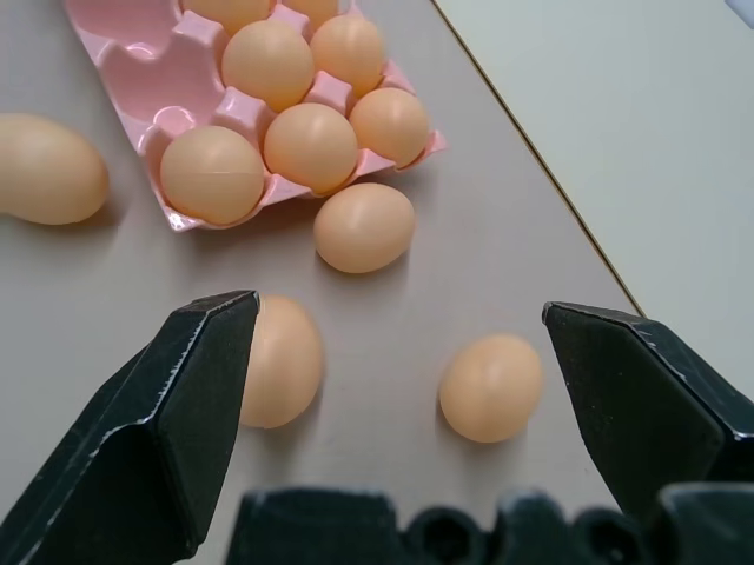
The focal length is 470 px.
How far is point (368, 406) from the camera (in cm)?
18.5
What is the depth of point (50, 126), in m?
0.173
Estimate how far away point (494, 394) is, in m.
0.176
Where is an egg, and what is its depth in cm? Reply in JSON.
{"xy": [490, 389], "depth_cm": 17.6}
